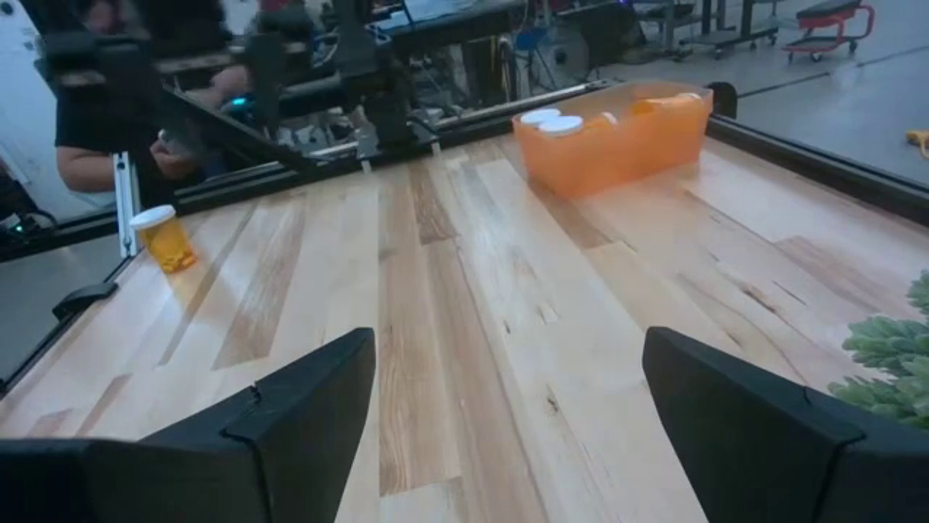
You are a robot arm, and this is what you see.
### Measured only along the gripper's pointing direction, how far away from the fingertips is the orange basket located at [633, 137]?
~39.9 centimetres

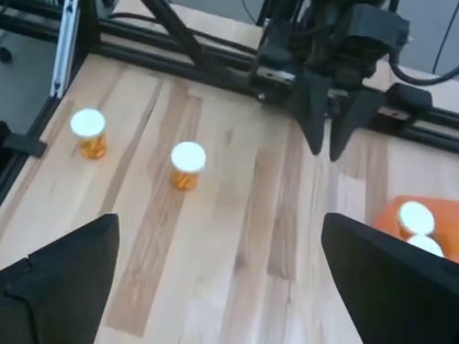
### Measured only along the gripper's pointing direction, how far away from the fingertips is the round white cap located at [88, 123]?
~36.7 centimetres

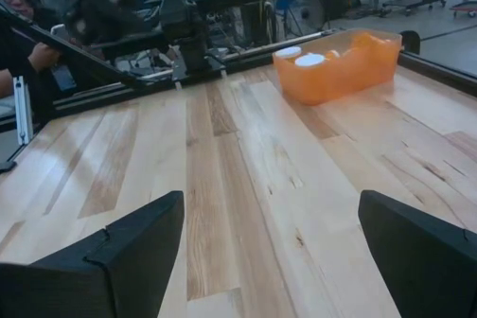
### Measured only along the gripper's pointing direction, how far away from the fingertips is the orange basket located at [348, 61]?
~39.6 centimetres

